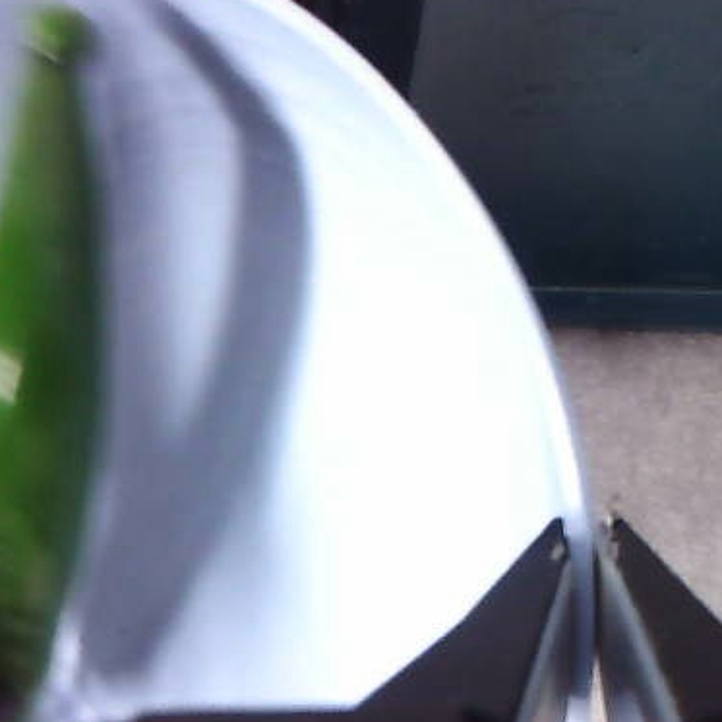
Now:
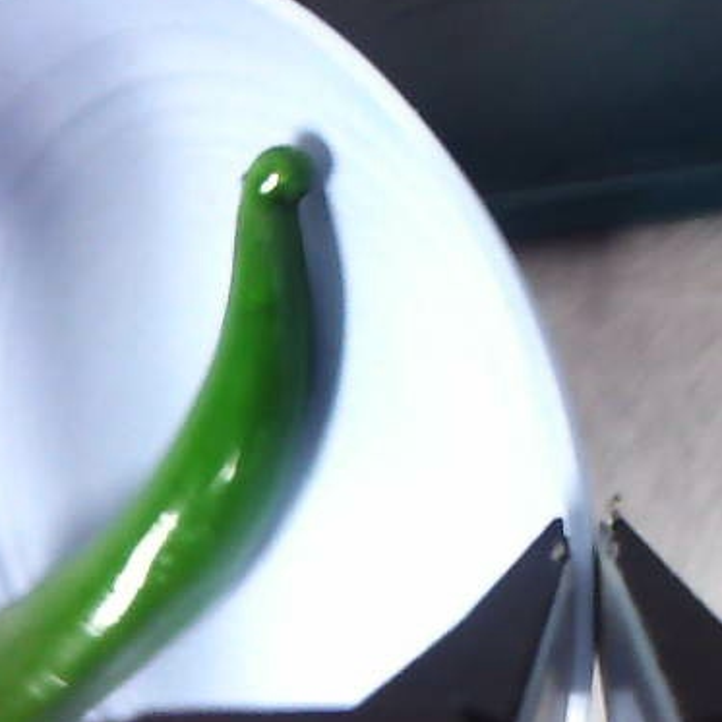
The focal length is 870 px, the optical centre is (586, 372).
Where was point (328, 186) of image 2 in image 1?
hidden
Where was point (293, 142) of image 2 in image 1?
hidden
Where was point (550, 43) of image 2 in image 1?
[655, 157]
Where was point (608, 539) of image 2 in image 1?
on the gripper
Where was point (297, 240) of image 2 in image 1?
hidden
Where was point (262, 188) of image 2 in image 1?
hidden
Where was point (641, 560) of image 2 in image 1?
on the gripper
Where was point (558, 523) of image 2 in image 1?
on the gripper
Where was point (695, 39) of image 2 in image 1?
out of view
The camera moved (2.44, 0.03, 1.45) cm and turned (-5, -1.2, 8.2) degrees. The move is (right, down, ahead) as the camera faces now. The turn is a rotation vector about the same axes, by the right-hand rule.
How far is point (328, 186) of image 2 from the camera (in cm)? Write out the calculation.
Same point in image 1: hidden, so can't triangulate
Estimated depth: about 15.4 cm
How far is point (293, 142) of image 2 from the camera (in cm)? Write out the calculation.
Same point in image 1: hidden, so can't triangulate
Estimated depth: about 15.3 cm
